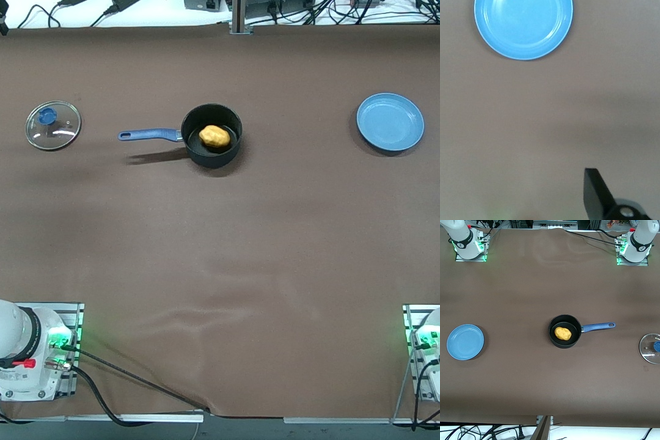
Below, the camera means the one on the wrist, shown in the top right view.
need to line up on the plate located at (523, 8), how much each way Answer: Right 0.8 cm, then up 16.1 cm.
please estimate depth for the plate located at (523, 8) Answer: Approx. 53.5 cm.
